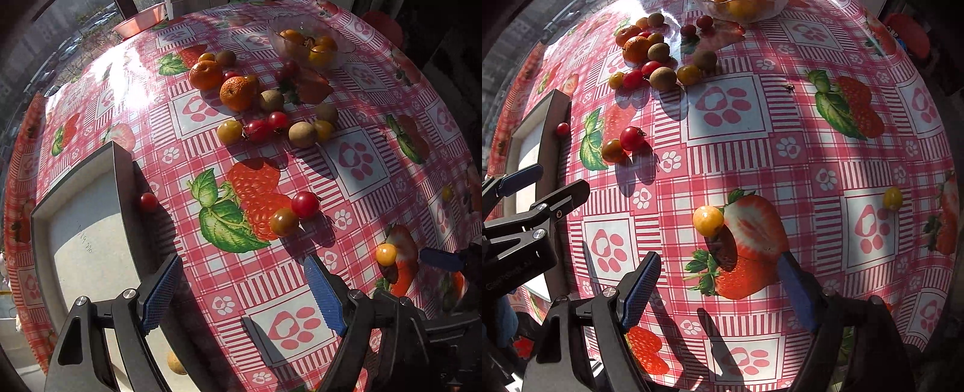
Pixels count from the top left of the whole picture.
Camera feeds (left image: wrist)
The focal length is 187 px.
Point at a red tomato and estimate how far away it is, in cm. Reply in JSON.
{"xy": [304, 204], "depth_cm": 13.4}
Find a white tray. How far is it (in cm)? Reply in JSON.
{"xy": [120, 180], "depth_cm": 13.3}
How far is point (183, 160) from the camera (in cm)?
16.6
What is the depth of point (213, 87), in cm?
18.5
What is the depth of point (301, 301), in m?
0.137
